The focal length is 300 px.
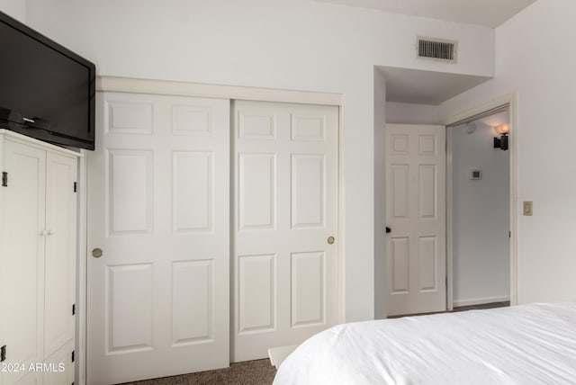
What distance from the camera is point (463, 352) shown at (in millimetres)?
964

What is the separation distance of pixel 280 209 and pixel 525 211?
1.93 meters

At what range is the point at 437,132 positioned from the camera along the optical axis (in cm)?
323

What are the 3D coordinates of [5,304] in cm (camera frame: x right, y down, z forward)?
(-120, 48, 125)

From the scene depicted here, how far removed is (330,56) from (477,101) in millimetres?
1564

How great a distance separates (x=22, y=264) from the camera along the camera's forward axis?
1359mm

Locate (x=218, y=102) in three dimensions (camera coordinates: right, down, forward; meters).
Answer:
(-0.51, -0.66, 2.16)

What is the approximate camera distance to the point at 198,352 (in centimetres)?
211

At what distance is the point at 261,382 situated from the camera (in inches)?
77.4

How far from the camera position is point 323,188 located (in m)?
2.38

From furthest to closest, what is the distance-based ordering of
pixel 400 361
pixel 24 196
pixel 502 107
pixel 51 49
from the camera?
pixel 502 107 → pixel 51 49 → pixel 24 196 → pixel 400 361

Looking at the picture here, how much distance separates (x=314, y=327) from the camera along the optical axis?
235 centimetres

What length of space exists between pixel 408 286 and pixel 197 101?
2.73 meters

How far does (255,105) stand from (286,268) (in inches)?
50.7

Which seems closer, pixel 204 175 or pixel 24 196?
pixel 24 196

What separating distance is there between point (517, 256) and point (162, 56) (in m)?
3.10

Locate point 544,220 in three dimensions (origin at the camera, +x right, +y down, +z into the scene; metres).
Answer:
(1.88, 0.21, 2.17)

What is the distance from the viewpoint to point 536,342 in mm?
1043

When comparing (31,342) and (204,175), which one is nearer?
(31,342)

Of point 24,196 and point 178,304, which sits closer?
point 24,196

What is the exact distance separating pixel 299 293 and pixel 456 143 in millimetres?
2543

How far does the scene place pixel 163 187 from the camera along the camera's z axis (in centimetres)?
208

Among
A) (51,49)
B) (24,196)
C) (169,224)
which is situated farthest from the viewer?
(169,224)
